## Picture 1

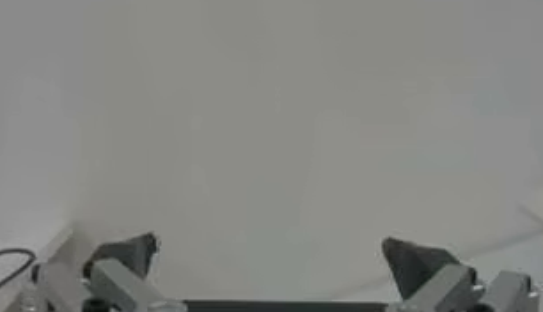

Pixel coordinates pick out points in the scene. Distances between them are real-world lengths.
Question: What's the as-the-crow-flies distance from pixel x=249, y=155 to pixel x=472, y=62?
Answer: around 28.8 cm

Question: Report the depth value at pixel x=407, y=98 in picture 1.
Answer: around 70.0 cm

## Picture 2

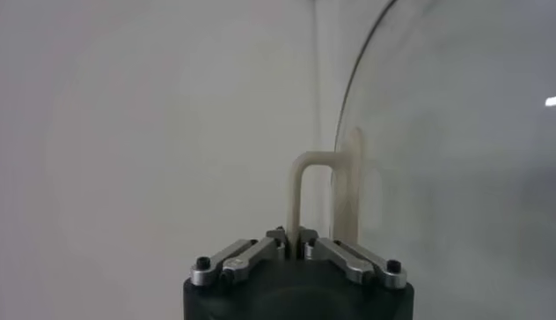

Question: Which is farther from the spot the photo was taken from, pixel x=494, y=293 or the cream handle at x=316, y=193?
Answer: the cream handle at x=316, y=193

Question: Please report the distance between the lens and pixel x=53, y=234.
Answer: around 54.3 cm

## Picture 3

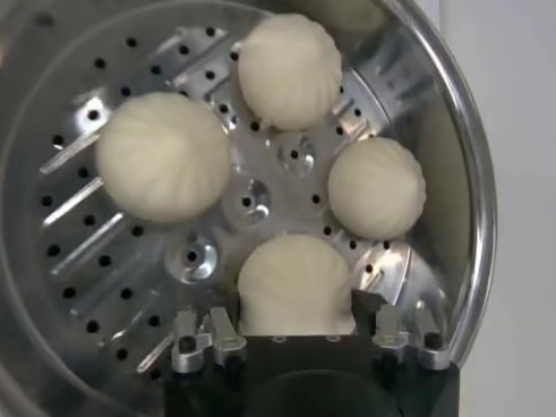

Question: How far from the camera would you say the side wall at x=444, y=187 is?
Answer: around 27.4 cm

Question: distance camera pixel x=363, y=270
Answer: around 27.6 cm

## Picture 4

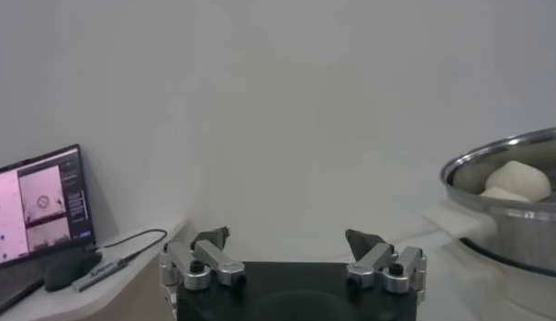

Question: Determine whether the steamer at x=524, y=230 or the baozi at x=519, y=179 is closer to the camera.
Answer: the steamer

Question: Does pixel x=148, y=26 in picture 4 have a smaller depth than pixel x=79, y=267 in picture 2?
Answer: no

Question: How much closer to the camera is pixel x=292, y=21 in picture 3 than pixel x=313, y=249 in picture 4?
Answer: 50.0 cm

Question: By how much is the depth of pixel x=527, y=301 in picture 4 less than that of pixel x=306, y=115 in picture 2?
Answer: 21.8 cm

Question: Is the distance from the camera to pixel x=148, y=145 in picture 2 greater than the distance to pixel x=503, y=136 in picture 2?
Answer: yes

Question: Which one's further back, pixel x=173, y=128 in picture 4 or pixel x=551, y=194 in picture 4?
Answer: pixel x=173, y=128 in picture 4

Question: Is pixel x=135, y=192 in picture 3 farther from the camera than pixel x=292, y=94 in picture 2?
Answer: no

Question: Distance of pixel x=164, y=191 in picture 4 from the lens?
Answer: around 75.4 cm

